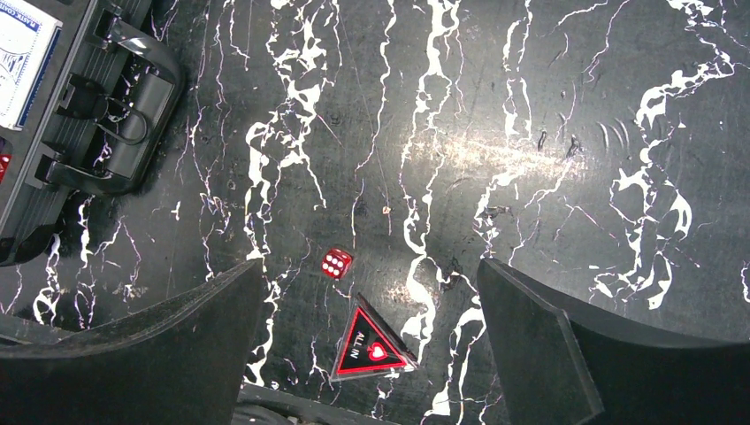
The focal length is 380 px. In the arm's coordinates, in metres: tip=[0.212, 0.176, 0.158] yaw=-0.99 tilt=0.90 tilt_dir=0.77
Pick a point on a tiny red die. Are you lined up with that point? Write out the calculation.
Tiny red die: at (337, 260)
Where the gripper would land if it went straight down: (407, 240)
Gap right in the picture: about -0.049 m
Gap up in the picture: about -0.014 m
Picture right, in the arm's axes = (cos(yaw), sin(yaw)) = (cos(-0.99), sin(-0.99)) = (0.549, -0.836)
Picture up, in the arm's axes = (-sin(yaw), cos(yaw)) = (0.836, 0.549)
Move = gap right * picture right + gap up * picture up = -0.049 * (0.549, -0.836) + (-0.014) * (0.836, 0.549) = (-0.039, 0.033) m
Target = tip + move = (0.212, 0.176) + (-0.039, 0.033) = (0.173, 0.209) m
Distance to move = sqrt((-0.039)^2 + 0.033^2) = 0.051 m
Lined up (within 0.02 m)? 0.051 >= 0.02, so no
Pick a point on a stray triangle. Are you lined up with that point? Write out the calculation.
Stray triangle: at (373, 353)
Where the gripper would land if it went straight down: (407, 240)
Gap right in the picture: about -0.025 m
Gap up in the picture: about -0.085 m
Picture right, in the arm's axes = (cos(yaw), sin(yaw)) = (cos(-0.99), sin(-0.99)) = (0.549, -0.836)
Picture up, in the arm's axes = (-sin(yaw), cos(yaw)) = (0.836, 0.549)
Move = gap right * picture right + gap up * picture up = -0.025 * (0.549, -0.836) + (-0.085) * (0.836, 0.549) = (-0.085, -0.026) m
Target = tip + move = (0.212, 0.176) + (-0.085, -0.026) = (0.127, 0.150) m
Distance to move = sqrt((-0.085)^2 + (-0.026)^2) = 0.089 m
Lined up (within 0.02 m)? 0.089 >= 0.02, so no
